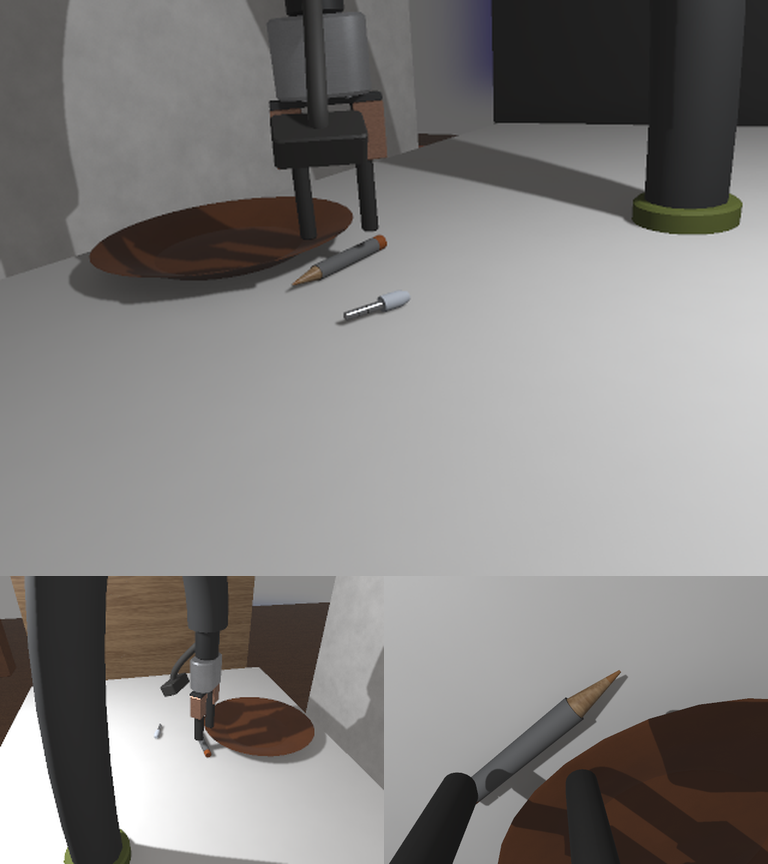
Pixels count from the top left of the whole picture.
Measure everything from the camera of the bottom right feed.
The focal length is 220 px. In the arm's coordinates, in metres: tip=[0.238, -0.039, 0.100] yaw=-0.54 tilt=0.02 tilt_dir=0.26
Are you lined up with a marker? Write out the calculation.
Marker: at (539, 737)
Where the gripper would land: (525, 763)
Offset right in the image ≈ 0.008 m
Offset up in the image ≈ 0.016 m
Image right, in the arm's axes = (cos(yaw), sin(yaw)) = (cos(-0.54), sin(-0.54)) = (0.858, -0.514)
Image up, in the arm's axes = (-sin(yaw), cos(yaw)) = (0.514, 0.858)
Move = offset right * image right + offset up * image up = 0.008 * (0.858, -0.514) + 0.016 * (0.514, 0.858) = (0.015, 0.010) m
Goal = tip + move = (0.238, -0.039) + (0.015, 0.010) = (0.253, -0.029) m
Length of the move = sqrt(0.015^2 + 0.010^2) = 0.018 m
Lined up (within 0.02 m)? 0.018 < 0.02, so yes
